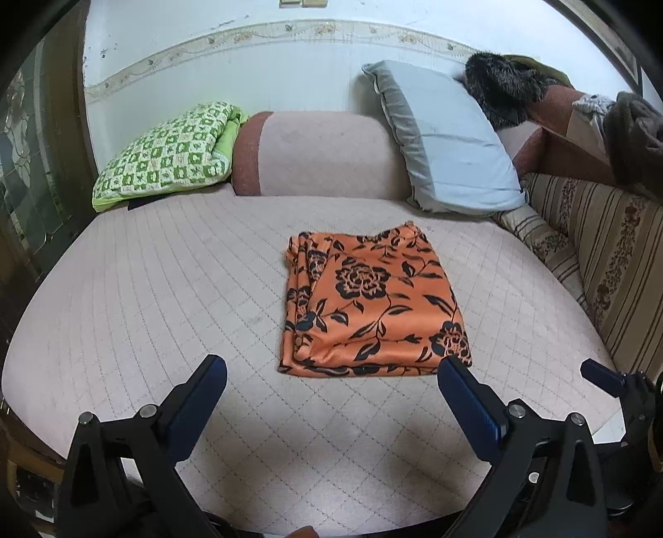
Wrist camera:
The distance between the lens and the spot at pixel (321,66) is 64.1 cm.
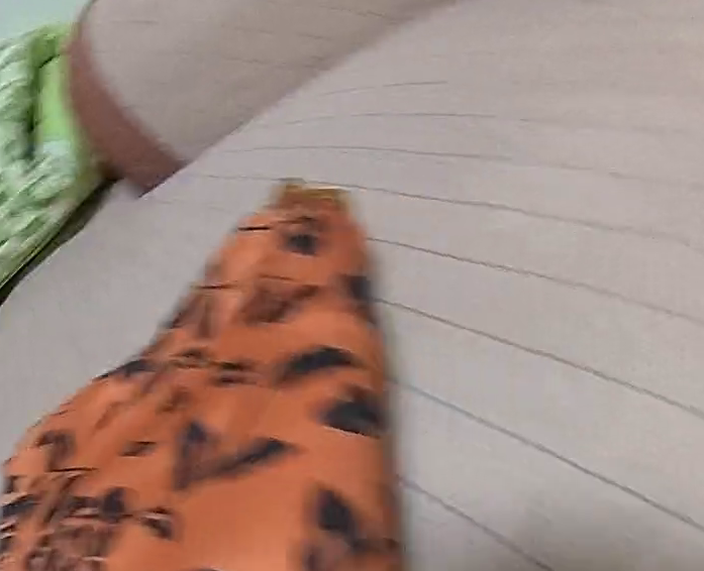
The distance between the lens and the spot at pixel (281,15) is 52.9 cm.
